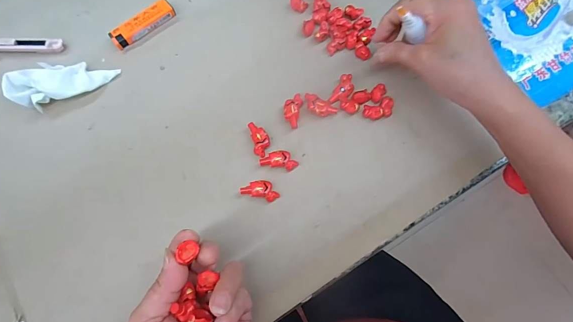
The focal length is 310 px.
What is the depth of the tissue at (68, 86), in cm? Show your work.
Edge pixels: (9, 100), (119, 69)
Physical size ≈ 12.6 cm
Size in the image = sqrt((119 - 9)^2 + (100 - 69)^2) = 114 px
Distance = focal length * physical size / size in the image = 310 * 12.6 / 114 = 34.3 cm
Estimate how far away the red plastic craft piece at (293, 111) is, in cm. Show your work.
Edge pixels: (299, 93), (291, 128)
Physical size ≈ 3.8 cm
Size in the image = sqrt((299 - 291)^2 + (128 - 93)^2) = 36 px
Distance = focal length * physical size / size in the image = 310 * 3.8 / 36 = 32.7 cm
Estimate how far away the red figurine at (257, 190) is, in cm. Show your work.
Edge pixels: (240, 188), (278, 198)
Physical size ≈ 4.0 cm
Size in the image = sqrt((278 - 240)^2 + (198 - 188)^2) = 39 px
Distance = focal length * physical size / size in the image = 310 * 4.0 / 39 = 31.8 cm
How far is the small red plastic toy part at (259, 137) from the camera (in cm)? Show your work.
Edge pixels: (253, 122), (262, 158)
Physical size ≈ 3.8 cm
Size in the image = sqrt((262 - 253)^2 + (158 - 122)^2) = 37 px
Distance = focal length * physical size / size in the image = 310 * 3.8 / 37 = 31.8 cm
